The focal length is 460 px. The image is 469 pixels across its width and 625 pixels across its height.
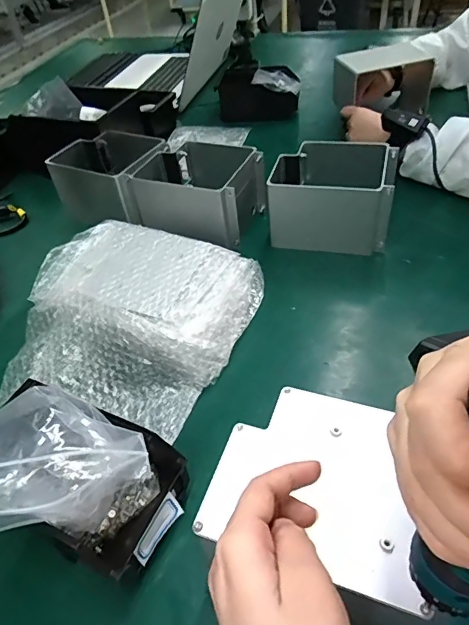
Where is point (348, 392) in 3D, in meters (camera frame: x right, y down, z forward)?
(0.120, 0.084, 0.485)

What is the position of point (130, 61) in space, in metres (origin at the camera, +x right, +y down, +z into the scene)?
(-0.311, -0.751, 1.369)

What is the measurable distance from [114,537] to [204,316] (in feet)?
0.751

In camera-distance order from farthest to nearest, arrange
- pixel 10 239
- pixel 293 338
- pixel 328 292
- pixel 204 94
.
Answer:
pixel 204 94
pixel 10 239
pixel 328 292
pixel 293 338

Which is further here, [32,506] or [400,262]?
[400,262]

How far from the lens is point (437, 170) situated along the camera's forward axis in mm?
709

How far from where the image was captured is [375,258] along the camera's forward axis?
24.79 inches

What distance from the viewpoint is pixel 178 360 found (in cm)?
48.7

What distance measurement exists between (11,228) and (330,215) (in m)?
0.532

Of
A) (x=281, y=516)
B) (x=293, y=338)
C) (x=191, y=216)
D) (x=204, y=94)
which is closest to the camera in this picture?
(x=281, y=516)

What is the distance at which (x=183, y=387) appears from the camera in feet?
1.614

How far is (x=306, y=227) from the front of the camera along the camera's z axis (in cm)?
63.8

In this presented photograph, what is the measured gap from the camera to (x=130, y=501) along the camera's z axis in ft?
1.280

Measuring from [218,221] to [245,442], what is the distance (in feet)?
1.254

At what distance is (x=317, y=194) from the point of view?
1.948 feet

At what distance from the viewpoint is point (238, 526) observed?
0.683 ft

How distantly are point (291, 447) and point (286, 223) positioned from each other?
0.382 meters

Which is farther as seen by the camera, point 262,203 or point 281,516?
point 262,203

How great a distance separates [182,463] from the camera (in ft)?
1.286

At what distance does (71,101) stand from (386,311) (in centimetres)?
70.0

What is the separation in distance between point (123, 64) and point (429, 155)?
3.495ft

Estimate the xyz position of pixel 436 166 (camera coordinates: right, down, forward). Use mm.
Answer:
(313, -227, 710)

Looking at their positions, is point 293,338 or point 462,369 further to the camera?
point 293,338
